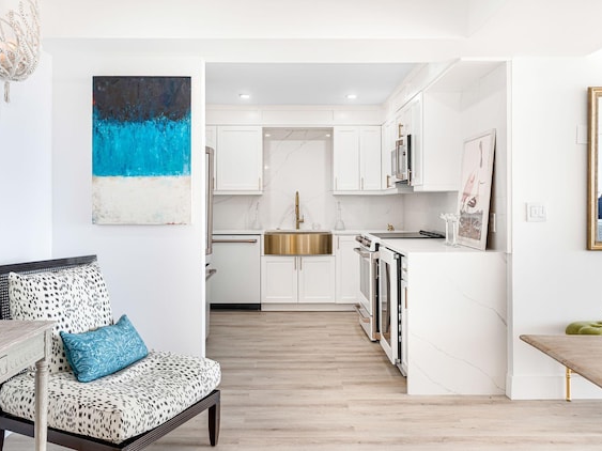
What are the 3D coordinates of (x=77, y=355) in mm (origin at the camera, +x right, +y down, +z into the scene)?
(-1020, 593, 2190)

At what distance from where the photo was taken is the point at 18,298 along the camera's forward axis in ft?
7.19

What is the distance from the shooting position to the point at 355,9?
9.17ft

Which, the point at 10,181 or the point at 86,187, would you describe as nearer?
the point at 10,181

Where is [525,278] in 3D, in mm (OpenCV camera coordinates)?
(1429, 337, 3056)

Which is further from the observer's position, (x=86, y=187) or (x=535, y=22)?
(x=86, y=187)

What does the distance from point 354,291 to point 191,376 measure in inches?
143

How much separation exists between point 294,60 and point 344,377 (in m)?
2.22

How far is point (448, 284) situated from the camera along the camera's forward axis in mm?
3116

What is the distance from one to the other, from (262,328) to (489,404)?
2494 mm

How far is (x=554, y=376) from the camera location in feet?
10.0

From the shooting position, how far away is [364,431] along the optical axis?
8.57ft

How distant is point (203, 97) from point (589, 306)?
9.27ft

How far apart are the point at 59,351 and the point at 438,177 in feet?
9.75

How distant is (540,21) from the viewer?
2499mm

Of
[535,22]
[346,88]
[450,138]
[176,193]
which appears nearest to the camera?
[535,22]

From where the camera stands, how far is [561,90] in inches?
121

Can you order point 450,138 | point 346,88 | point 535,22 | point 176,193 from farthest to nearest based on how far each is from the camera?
point 346,88 → point 450,138 → point 176,193 → point 535,22

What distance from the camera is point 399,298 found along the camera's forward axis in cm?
345

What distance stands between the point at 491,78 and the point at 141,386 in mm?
2901

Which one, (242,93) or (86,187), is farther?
(242,93)

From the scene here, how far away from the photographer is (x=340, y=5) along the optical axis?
9.17 feet

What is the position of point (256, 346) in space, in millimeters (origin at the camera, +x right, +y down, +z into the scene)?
(-398, 1076, 4254)
